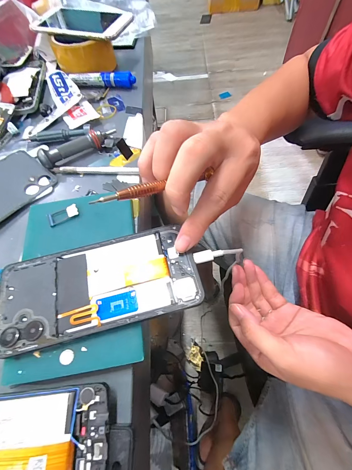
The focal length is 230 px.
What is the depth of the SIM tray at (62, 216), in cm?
23.4
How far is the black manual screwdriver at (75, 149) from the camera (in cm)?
29.0
